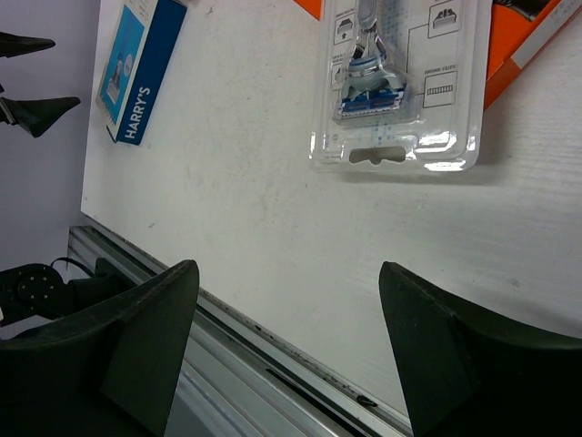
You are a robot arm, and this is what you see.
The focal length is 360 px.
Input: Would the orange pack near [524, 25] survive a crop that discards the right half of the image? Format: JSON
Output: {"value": "no"}
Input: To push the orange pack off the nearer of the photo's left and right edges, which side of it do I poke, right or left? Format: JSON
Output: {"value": "left"}
